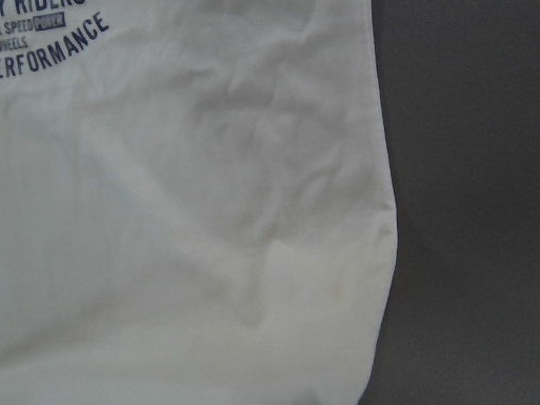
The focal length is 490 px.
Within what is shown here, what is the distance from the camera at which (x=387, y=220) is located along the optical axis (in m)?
0.21

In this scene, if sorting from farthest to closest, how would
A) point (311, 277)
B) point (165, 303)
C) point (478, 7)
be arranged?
1. point (165, 303)
2. point (311, 277)
3. point (478, 7)

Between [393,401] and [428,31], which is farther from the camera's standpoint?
[393,401]

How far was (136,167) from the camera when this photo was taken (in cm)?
24.6

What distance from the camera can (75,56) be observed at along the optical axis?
0.25 meters

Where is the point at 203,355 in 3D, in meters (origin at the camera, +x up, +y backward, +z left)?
(-0.076, -0.247, 0.033)

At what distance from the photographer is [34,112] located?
26.0cm

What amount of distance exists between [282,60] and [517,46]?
0.317ft

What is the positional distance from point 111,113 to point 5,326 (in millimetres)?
141

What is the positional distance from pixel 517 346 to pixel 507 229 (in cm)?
5.1

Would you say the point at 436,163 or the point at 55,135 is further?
the point at 55,135

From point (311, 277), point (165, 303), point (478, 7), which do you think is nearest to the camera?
point (478, 7)

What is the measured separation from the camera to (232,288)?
0.24 meters

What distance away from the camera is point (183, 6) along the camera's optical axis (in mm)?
225

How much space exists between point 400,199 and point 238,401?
0.413 feet

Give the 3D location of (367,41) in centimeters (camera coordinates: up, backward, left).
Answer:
(6.9, -20.4, -4.2)

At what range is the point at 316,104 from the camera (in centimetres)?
21.4

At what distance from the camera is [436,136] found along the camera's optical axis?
203mm

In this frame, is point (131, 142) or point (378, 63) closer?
point (378, 63)

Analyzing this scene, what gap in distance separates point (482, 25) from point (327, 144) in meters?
0.08

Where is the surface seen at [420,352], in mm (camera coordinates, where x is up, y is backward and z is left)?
(-68, -220, -68)

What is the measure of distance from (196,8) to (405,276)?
155 mm

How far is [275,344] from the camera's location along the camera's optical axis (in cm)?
23.5
